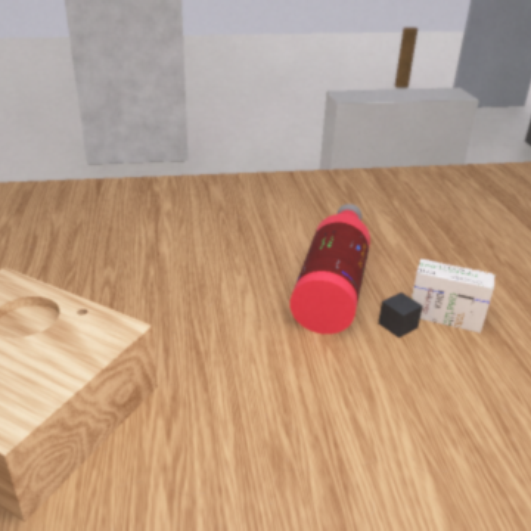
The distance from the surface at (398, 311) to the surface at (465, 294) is 66 mm.
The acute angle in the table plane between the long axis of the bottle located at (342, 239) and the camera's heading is 13°.
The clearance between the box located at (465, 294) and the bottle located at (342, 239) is 50 mm.
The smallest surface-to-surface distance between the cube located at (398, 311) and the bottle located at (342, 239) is 22 mm.
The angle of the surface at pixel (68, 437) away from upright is 0°.
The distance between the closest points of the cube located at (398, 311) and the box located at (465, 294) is 6 mm.
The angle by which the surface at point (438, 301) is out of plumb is 0°.
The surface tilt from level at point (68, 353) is 0°.
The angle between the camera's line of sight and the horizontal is 33°.
